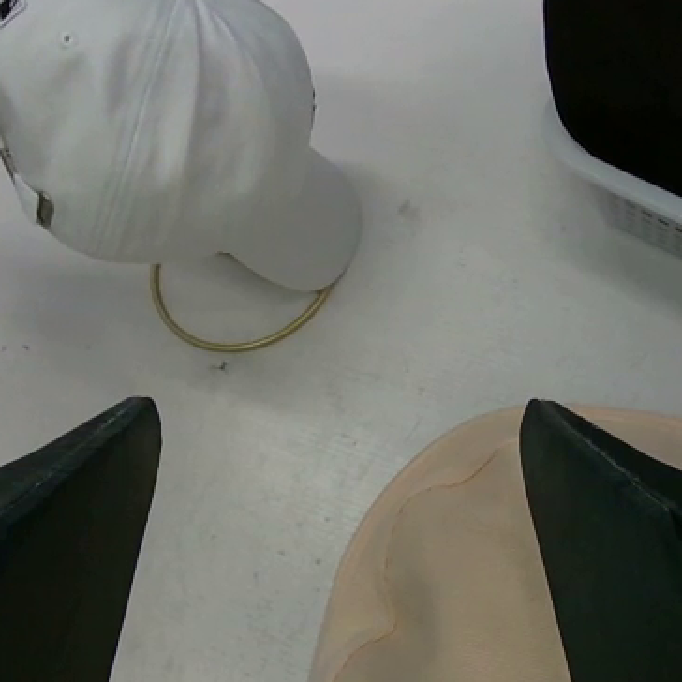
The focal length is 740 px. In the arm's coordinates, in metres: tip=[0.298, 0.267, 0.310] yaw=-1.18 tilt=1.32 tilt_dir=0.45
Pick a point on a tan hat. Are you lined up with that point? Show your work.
Tan hat: pixel (441, 667)
Going straight down, the gripper lands at: (401, 494)
Offset right in the image ≈ 0.013 m
Offset up in the image ≈ -0.050 m
Image right, in the arm's axes = (cos(yaw), sin(yaw)) = (cos(-1.18), sin(-1.18)) = (0.381, -0.925)
Image up, in the arm's axes = (-sin(yaw), cos(yaw)) = (0.925, 0.381)
Move = offset right × image right + offset up × image up = 0.013 × (0.381, -0.925) + (-0.050) × (0.925, 0.381) = (-0.041, -0.031) m
Target = tip + move = (0.298, 0.267) + (-0.041, -0.031) = (0.257, 0.236) m
Length of the move = √((-0.041)² + (-0.031)²) = 0.051 m
Lined up (within 0.02 m)? 0.051 ≥ 0.02, so no
